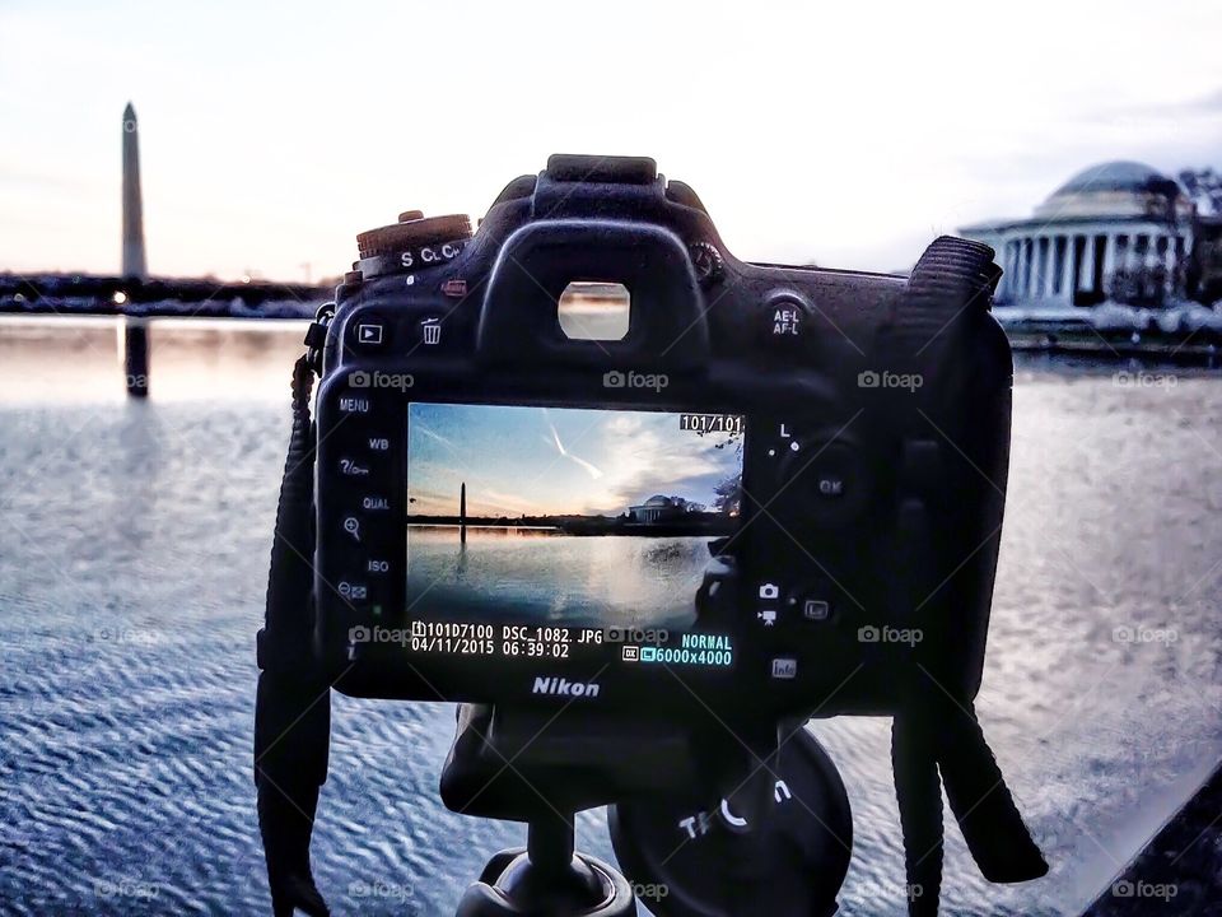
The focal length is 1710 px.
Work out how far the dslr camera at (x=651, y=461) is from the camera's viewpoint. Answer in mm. about 336 mm
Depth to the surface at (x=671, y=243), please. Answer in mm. about 334 mm
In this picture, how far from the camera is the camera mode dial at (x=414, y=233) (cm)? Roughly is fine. about 35 cm
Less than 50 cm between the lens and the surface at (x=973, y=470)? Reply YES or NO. YES
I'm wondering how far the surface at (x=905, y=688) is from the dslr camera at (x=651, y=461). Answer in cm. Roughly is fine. about 7 cm
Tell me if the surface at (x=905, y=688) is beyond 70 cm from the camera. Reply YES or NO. NO
